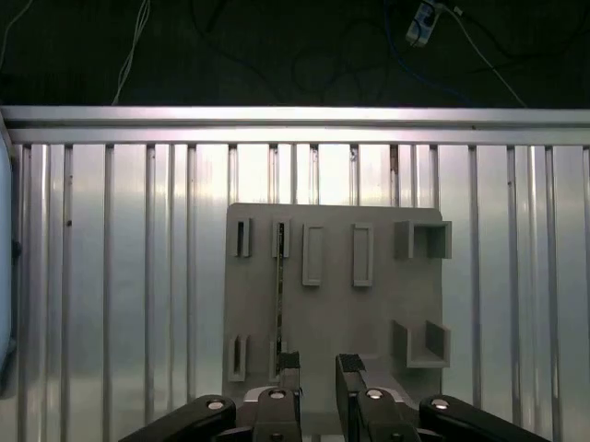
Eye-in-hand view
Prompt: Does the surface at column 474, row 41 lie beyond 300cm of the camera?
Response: no

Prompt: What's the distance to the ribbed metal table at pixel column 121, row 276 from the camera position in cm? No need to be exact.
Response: 35cm

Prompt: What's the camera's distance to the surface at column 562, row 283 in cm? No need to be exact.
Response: 36cm

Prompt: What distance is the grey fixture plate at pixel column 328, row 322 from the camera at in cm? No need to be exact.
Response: 34cm

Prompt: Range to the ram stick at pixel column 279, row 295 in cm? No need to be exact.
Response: 34cm

